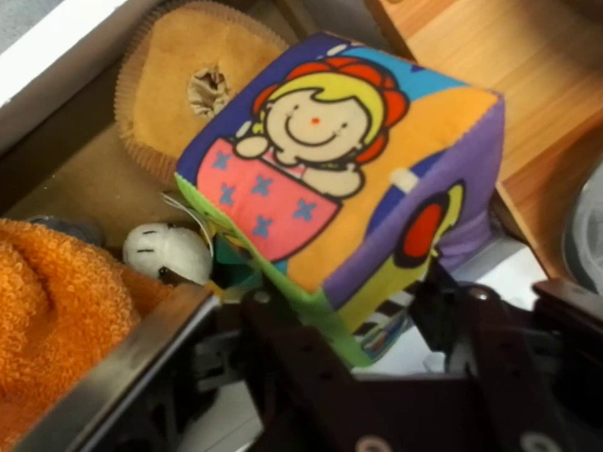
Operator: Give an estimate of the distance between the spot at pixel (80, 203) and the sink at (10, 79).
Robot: 92 millimeters.
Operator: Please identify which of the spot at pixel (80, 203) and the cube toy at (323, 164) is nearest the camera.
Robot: The cube toy at (323, 164).
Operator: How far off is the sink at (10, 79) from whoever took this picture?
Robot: 147 millimeters.
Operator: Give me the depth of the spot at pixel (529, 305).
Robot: 172 millimeters.
